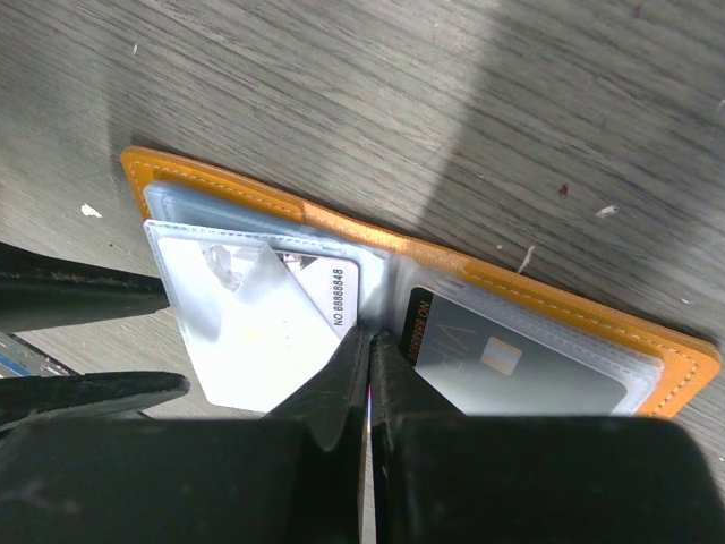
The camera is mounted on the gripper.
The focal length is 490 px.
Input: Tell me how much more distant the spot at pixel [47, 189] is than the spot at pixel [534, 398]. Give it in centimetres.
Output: Along the optical axis, the spot at pixel [47, 189] is offset behind the spot at pixel [534, 398] by 6 centimetres.
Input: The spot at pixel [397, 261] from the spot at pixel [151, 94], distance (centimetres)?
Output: Taking depth into account, the spot at pixel [397, 261] and the spot at pixel [151, 94] are 8 centimetres apart.
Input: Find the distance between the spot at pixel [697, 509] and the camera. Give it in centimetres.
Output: The distance from the camera to the spot at pixel [697, 509] is 3 centimetres.
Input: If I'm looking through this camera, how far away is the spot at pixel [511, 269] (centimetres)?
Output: The spot at pixel [511, 269] sits 11 centimetres from the camera.
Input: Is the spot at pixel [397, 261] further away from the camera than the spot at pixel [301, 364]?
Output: Nope
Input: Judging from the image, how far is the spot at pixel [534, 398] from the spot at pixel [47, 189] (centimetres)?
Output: The estimated distance from the spot at pixel [47, 189] to the spot at pixel [534, 398] is 18 centimetres.
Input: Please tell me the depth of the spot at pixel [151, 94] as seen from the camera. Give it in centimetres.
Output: The range from the camera to the spot at pixel [151, 94] is 13 centimetres.
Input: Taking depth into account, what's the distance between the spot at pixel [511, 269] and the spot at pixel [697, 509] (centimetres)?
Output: distance from the spot at pixel [511, 269] to the spot at pixel [697, 509] is roughly 9 centimetres
